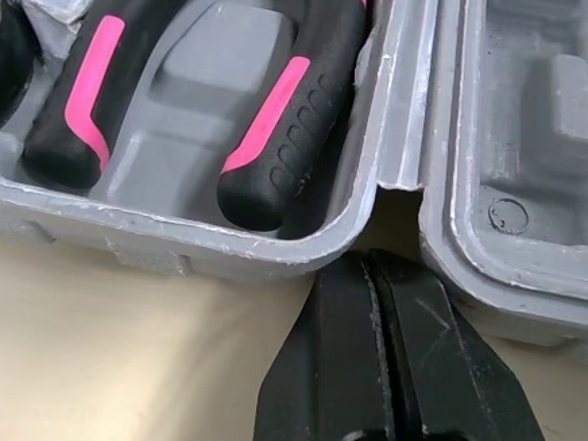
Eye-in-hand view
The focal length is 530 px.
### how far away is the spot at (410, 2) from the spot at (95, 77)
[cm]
5.8

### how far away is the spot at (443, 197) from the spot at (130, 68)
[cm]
6.2

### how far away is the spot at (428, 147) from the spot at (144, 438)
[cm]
6.3

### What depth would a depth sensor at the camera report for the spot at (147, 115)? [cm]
10.4

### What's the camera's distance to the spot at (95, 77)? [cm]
9.2

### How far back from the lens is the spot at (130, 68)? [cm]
9.9

